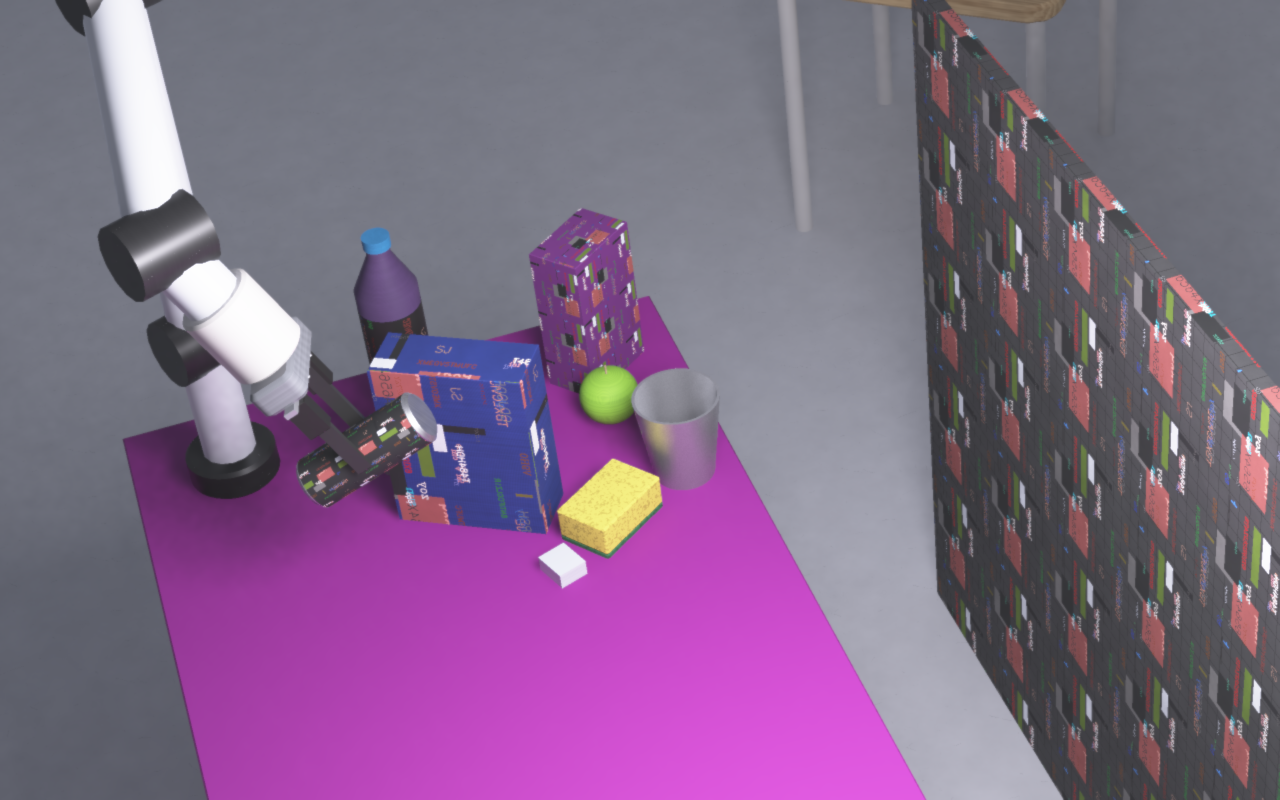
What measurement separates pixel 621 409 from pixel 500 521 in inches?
7.43

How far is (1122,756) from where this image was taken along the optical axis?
2.717 m

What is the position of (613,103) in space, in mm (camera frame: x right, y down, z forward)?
(-45, -509, 4289)

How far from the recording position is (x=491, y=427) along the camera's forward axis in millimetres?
2454

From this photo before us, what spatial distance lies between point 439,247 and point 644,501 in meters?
1.571

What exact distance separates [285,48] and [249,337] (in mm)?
2422

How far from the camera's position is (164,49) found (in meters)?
4.600

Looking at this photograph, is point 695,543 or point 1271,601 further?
point 695,543

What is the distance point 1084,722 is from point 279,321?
1092 mm

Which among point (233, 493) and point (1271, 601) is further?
point (233, 493)

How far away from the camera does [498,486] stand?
2.504 meters

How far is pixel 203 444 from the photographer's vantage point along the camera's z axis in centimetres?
261.5

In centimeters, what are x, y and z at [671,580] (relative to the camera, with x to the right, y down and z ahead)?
(3.1, 17.8, 245.7)

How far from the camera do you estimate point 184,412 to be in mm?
3742

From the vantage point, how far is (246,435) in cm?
261.3

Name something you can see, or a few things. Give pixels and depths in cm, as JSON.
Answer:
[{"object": "box", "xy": [477, 434], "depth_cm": 246.5}, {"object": "sponge", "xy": [610, 508], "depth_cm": 249.0}]

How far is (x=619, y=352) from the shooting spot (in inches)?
106.50

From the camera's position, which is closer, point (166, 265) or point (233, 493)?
point (166, 265)
